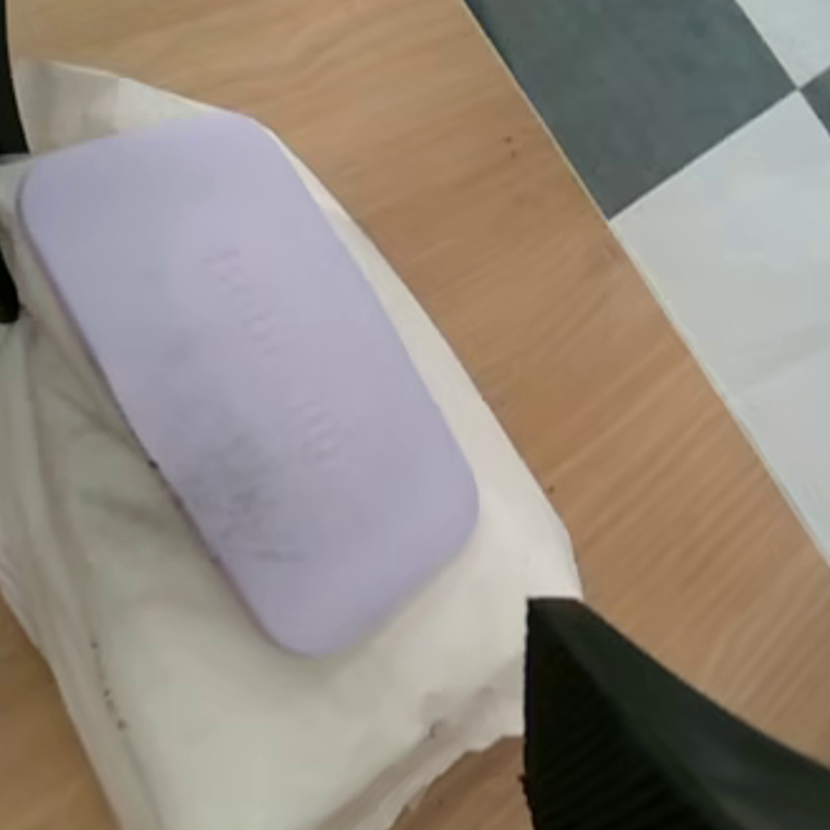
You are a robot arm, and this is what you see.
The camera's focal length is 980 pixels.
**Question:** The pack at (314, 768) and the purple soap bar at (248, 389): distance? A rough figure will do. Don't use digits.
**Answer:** seventy-seven millimetres

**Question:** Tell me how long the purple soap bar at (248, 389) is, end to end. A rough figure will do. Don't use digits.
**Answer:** one hundred seventeen millimetres

